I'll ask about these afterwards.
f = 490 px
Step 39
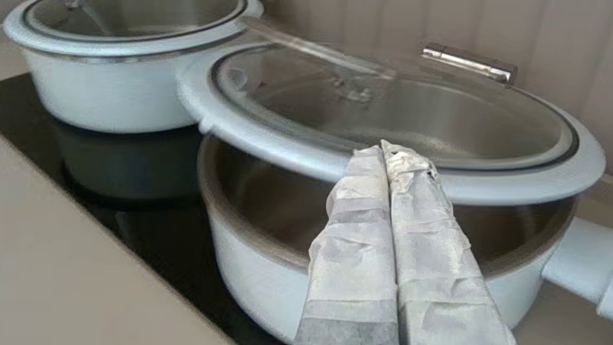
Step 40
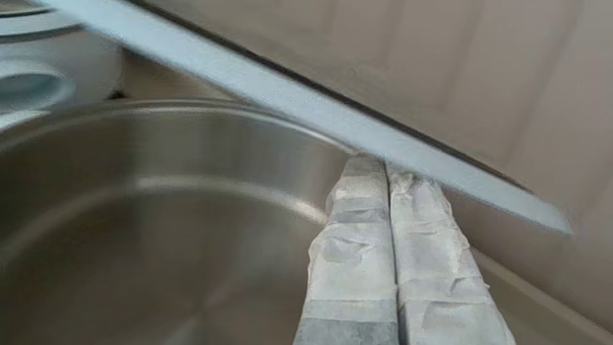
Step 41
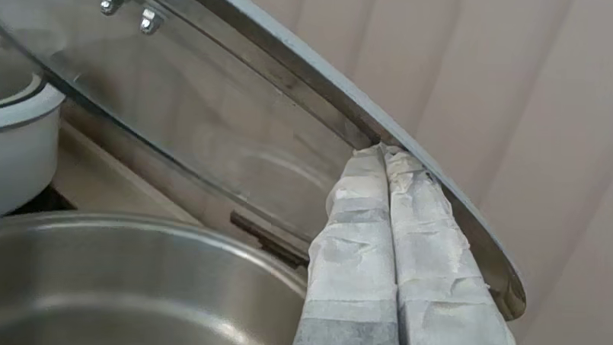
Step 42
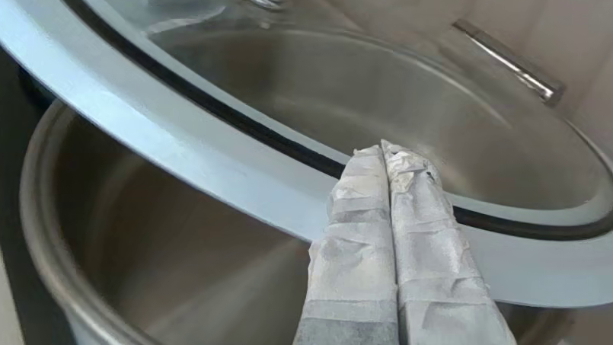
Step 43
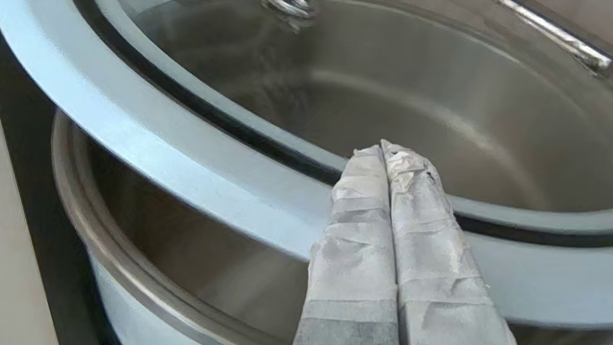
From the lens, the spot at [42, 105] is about 41.3 centimetres away.
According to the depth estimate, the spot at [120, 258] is 18.8 centimetres from the camera.
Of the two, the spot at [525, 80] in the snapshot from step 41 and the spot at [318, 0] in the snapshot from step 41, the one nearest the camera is the spot at [525, 80] in the snapshot from step 41.
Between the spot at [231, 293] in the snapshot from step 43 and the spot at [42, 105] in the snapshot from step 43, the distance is 24.1 centimetres.
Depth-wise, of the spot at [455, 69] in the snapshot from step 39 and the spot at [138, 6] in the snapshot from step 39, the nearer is the spot at [455, 69] in the snapshot from step 39.
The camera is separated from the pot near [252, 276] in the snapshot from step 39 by 37.4 centimetres.
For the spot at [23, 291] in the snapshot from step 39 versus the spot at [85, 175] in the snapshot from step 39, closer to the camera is the spot at [23, 291] in the snapshot from step 39.
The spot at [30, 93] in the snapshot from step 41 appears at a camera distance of 55.1 centimetres.
